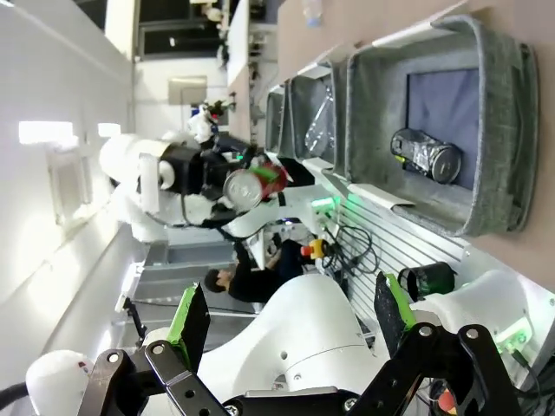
[INFO] nearer to lens (the black can at (x=426, y=155) / the surface at (x=305, y=130)): the black can at (x=426, y=155)
